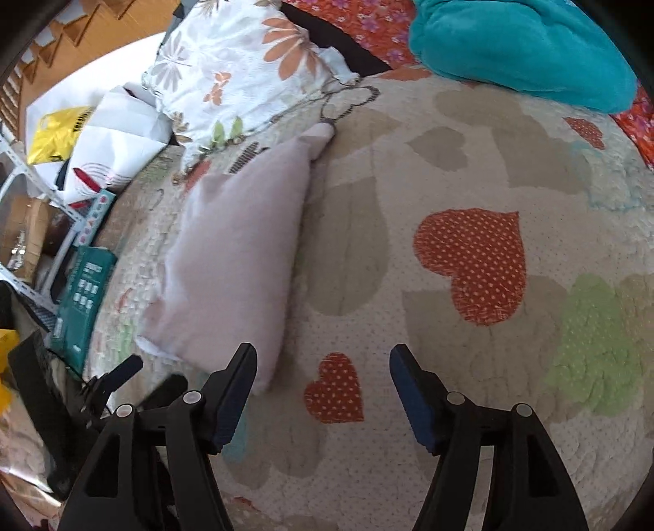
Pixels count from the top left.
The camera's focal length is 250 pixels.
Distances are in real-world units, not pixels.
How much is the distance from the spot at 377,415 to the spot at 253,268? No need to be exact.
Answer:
Roughly 122 mm.
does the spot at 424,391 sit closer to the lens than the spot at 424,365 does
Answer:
yes
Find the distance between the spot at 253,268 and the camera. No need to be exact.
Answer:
The depth is 166 mm.
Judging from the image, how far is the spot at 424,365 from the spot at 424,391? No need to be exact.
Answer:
roughly 54 mm
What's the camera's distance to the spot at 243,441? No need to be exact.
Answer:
Maybe 149 mm.
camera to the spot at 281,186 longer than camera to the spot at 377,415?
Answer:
yes
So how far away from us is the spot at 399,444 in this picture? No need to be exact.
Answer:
Its depth is about 112 mm.
